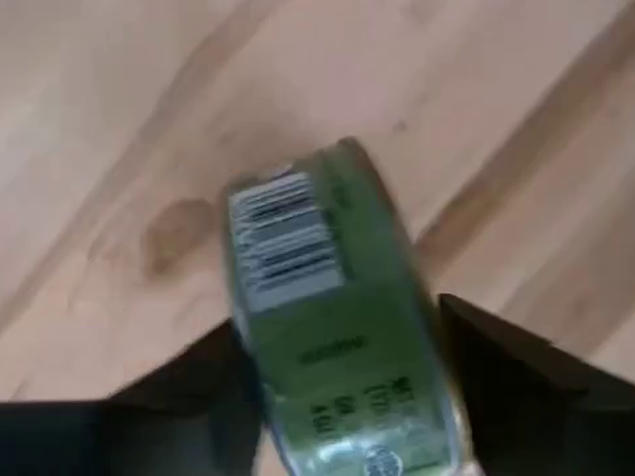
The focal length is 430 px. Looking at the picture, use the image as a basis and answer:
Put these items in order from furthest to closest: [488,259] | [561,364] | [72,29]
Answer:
1. [488,259]
2. [72,29]
3. [561,364]

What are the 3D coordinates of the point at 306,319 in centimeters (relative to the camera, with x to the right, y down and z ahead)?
(-0.2, 1.5, 8.1)

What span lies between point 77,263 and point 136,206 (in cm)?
2.9

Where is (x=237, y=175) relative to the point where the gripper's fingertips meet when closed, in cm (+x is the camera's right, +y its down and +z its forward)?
(-3.9, -4.0, 3.9)

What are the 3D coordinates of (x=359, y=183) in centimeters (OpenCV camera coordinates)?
(0.9, -1.2, 9.5)

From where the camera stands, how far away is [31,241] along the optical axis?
14.5cm

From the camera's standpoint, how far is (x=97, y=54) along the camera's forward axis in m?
0.138

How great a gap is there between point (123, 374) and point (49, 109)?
0.311 ft

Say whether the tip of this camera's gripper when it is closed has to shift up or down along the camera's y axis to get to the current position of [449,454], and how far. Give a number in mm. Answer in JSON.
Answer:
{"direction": "down", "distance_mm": 21}

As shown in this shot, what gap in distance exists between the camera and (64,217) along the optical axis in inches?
5.71

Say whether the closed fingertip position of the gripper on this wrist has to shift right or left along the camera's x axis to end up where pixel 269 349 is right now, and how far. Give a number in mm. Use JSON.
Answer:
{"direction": "left", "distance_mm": 21}

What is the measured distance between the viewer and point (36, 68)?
13.7cm

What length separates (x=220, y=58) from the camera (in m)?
0.142

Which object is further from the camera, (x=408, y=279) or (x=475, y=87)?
(x=475, y=87)

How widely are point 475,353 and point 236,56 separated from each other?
0.117 metres

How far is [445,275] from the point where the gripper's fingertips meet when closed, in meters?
0.063

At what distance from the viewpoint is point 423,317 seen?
80 mm

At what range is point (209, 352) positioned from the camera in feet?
0.241

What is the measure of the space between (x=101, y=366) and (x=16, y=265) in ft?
0.149

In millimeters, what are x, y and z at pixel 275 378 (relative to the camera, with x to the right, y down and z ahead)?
(-8, 26, 78)

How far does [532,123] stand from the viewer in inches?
6.08

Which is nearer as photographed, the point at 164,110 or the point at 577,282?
the point at 164,110

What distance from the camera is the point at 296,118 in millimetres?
147

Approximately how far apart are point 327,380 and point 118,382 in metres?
0.111

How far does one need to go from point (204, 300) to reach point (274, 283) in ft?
0.251

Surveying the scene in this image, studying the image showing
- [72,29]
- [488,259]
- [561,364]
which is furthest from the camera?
[488,259]

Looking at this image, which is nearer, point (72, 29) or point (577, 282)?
point (72, 29)
